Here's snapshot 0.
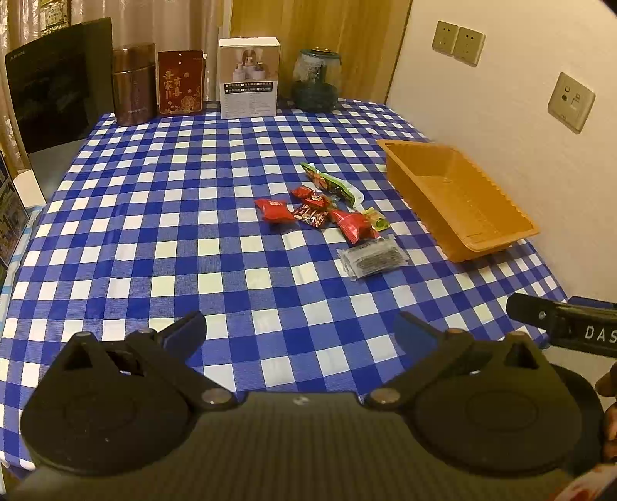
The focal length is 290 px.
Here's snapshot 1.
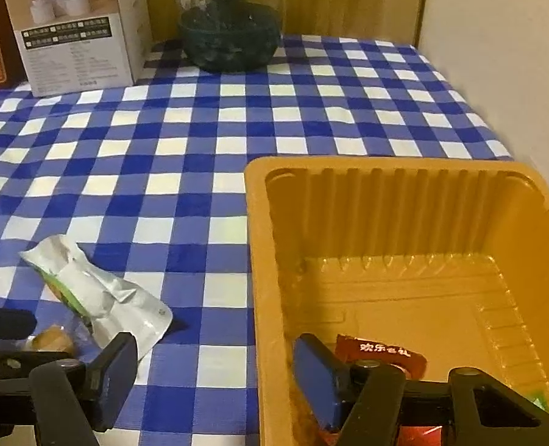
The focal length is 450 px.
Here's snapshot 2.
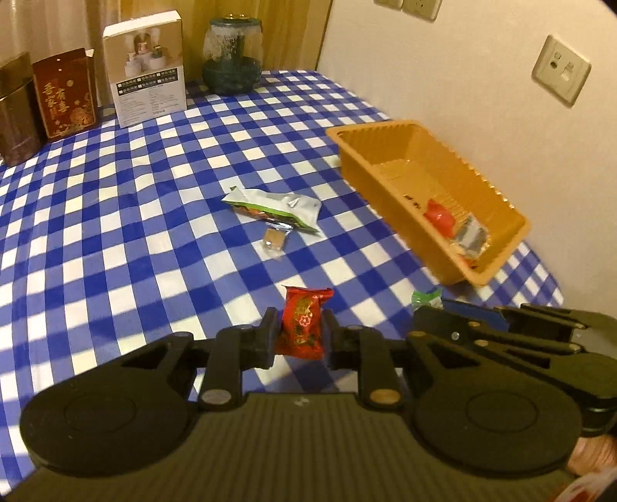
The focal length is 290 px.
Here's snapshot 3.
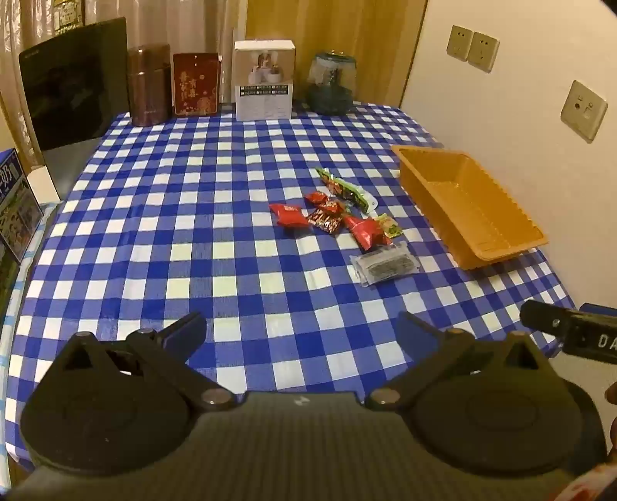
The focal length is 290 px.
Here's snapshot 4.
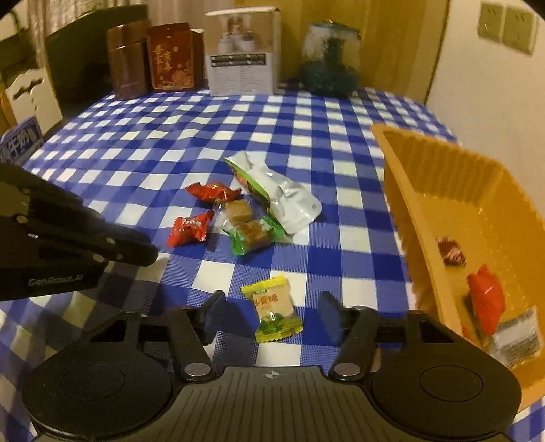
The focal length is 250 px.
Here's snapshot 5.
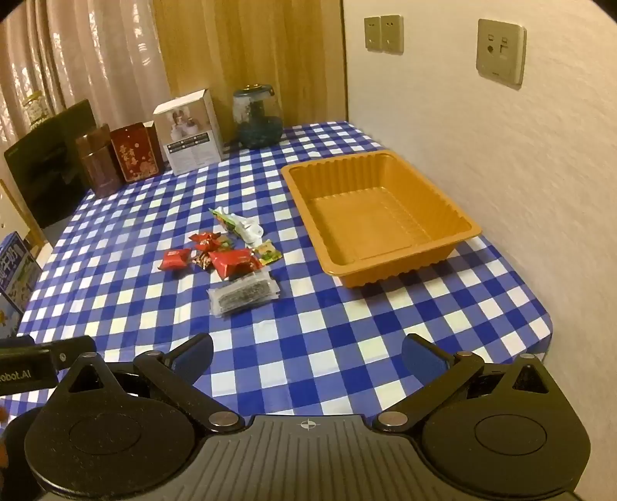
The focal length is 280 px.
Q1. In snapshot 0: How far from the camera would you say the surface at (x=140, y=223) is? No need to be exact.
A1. 35 cm.

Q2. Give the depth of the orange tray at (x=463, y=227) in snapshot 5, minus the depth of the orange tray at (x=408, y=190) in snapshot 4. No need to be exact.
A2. 18 cm.

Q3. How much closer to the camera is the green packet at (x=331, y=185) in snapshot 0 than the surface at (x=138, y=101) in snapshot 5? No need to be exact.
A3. 79 cm.

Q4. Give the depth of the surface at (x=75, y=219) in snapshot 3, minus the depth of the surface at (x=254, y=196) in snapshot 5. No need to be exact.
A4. -19 cm.

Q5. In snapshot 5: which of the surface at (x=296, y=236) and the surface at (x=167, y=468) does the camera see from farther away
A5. The surface at (x=296, y=236).

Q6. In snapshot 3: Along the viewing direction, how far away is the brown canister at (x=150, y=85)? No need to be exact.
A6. 51 cm.

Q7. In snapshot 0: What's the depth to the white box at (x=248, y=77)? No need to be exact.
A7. 55 cm.

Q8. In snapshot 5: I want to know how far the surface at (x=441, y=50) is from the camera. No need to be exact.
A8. 33 cm.

